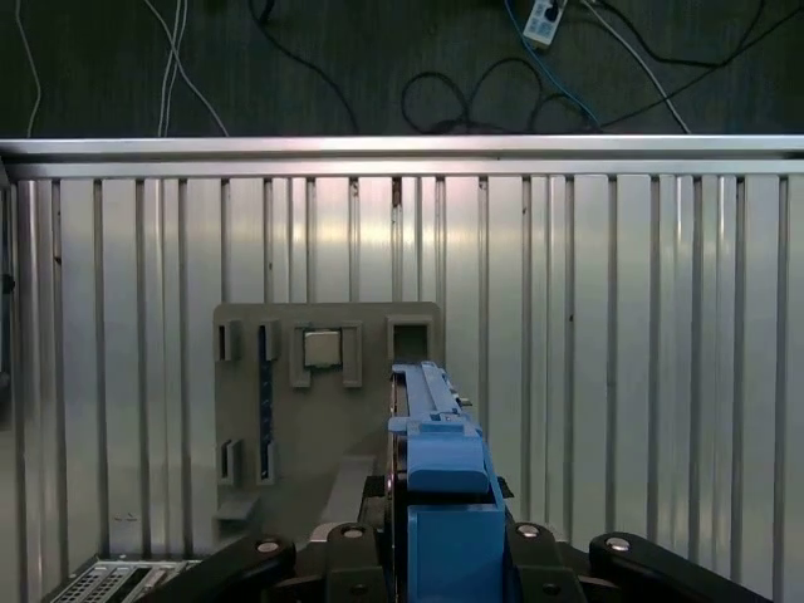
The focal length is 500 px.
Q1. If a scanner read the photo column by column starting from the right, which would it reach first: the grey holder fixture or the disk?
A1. the disk

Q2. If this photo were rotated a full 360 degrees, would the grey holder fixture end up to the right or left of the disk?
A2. left

